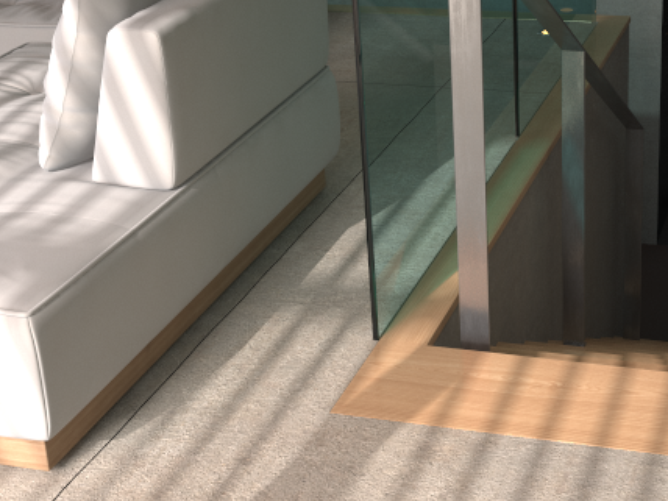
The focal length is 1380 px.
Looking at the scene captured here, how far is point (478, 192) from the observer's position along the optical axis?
304cm

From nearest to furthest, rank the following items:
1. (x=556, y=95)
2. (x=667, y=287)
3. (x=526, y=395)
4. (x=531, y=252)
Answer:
(x=526, y=395) < (x=531, y=252) < (x=556, y=95) < (x=667, y=287)

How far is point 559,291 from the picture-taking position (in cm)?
460

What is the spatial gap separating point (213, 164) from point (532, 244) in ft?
4.21

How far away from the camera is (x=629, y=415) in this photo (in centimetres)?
280

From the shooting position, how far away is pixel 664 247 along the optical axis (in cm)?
702

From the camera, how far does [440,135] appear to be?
11.5 ft

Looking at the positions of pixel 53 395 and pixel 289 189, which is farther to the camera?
pixel 289 189

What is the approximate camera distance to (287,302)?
3383 mm

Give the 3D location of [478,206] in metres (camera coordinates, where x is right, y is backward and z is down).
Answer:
(0.32, -3.05, -0.10)

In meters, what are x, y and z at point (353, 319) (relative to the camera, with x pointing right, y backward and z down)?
(0.05, -3.27, 0.16)

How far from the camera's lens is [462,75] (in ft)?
9.64

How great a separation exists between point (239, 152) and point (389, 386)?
0.73 m

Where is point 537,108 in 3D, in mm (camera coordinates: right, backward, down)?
(680, -4550, -474)

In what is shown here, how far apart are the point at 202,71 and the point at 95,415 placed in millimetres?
791

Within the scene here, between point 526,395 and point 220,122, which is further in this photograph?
point 220,122

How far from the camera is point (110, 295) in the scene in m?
2.81

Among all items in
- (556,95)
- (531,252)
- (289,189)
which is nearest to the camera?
(289,189)

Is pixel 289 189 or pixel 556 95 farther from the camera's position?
pixel 556 95

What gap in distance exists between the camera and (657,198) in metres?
6.95

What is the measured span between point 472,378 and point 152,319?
0.70 metres

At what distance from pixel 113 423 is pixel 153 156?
1.90 feet

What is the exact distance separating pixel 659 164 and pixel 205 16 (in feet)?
14.0
